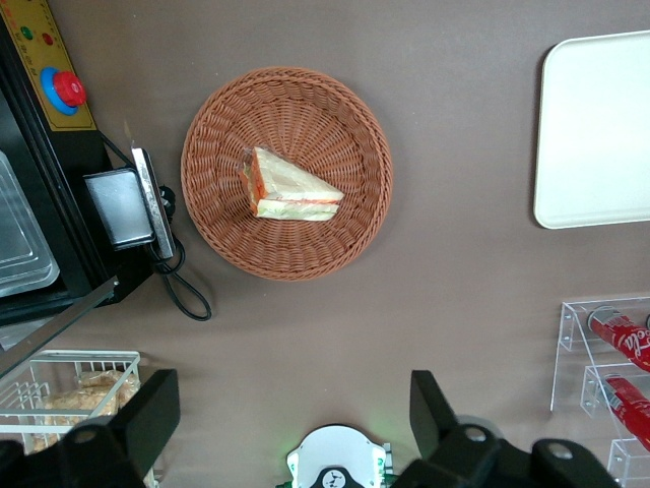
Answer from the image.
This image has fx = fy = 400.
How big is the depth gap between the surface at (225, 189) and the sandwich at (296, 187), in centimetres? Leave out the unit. 8
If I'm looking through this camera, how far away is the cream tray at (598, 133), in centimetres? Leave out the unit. 57
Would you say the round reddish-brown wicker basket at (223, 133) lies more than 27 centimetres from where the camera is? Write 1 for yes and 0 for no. 1
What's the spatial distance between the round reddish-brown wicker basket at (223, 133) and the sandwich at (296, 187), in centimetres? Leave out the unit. 15
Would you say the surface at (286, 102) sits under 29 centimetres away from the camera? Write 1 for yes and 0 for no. 0
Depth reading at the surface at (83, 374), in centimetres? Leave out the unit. 70
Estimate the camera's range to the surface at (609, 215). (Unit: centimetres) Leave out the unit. 60
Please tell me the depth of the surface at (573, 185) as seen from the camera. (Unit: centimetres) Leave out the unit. 59
